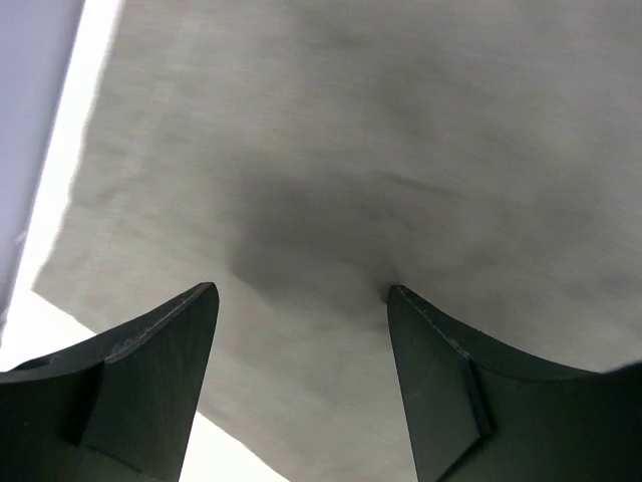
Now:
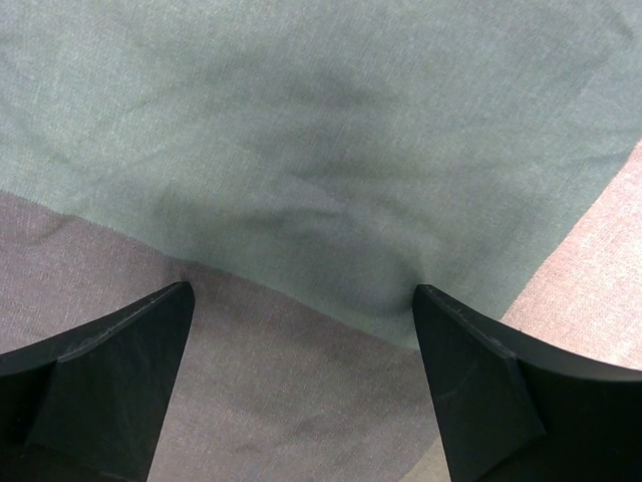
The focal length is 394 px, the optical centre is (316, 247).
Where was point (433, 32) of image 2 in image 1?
out of view
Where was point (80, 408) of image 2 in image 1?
on the gripper
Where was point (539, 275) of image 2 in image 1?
out of view
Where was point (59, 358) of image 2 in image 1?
on the gripper
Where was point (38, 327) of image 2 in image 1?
[192, 164]
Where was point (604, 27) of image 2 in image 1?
out of view
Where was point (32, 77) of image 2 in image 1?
out of view
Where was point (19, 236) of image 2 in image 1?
[198, 48]
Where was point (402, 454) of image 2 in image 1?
hidden
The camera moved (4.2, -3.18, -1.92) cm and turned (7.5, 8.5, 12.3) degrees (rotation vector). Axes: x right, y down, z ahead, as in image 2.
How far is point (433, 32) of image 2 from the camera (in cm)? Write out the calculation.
In image 1: out of view, so can't triangulate
Estimated depth: about 11.5 cm
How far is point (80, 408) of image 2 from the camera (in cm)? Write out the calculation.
In image 1: it moves with the camera, so can't triangulate
Estimated depth: about 8.0 cm
